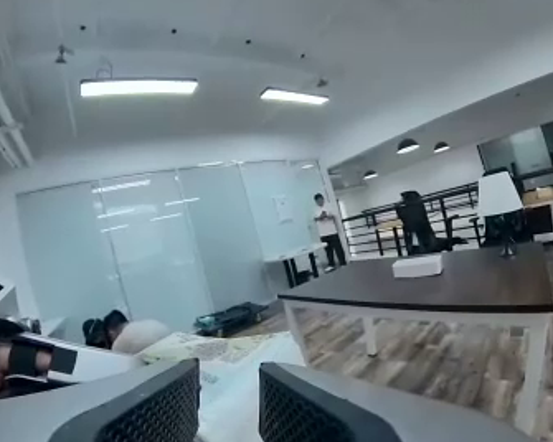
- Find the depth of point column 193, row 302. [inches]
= 122.9
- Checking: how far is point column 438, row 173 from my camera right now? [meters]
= 7.460
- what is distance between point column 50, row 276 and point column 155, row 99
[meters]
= 2.835
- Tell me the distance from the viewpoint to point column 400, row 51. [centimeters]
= 373.4
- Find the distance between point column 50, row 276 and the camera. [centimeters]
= 207.3
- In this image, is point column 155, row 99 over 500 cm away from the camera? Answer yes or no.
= no
